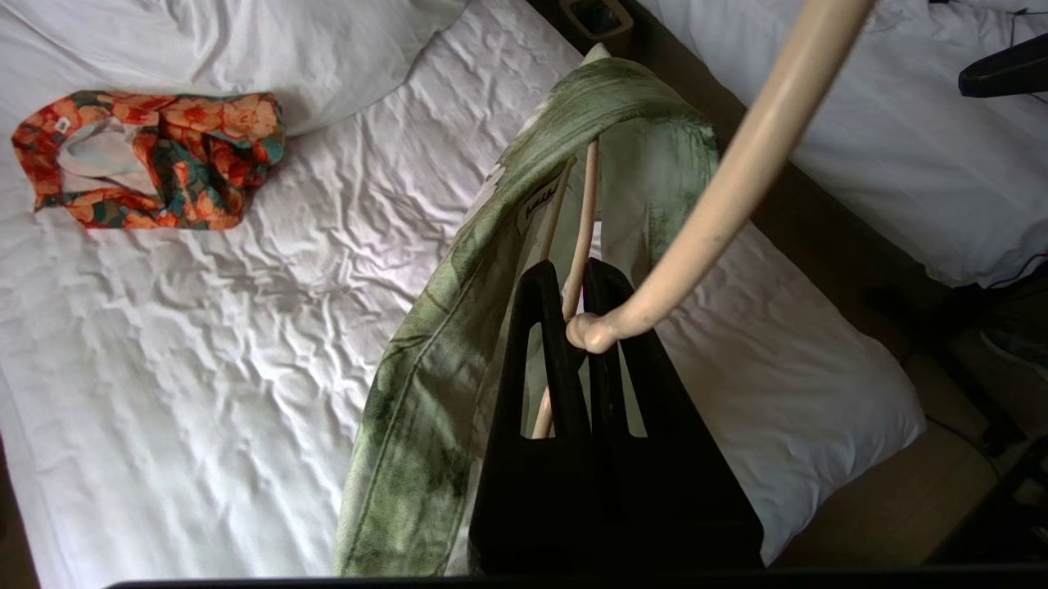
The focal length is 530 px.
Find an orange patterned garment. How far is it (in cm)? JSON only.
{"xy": [140, 160], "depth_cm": 87.5}
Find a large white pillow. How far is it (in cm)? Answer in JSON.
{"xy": [325, 51], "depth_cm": 95.0}
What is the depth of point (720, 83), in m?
1.52
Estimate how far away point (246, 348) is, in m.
0.82
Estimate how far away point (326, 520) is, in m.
0.71
